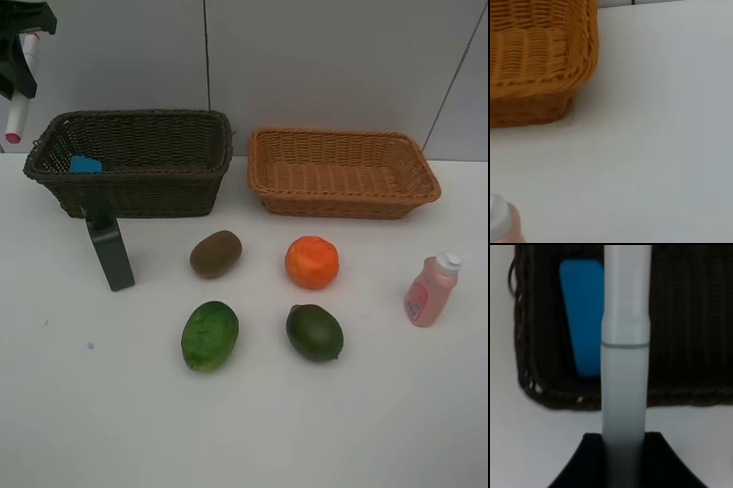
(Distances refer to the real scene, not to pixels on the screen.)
The distance of the spot at (715, 205) from the spot at (492, 168) is about 19.0 centimetres.
The actual distance between the spot at (498, 128) and the spot at (681, 64) is close to 19.1 centimetres.
Along the camera's viewing axis, the spot at (677, 122) is 55.3 centimetres out.
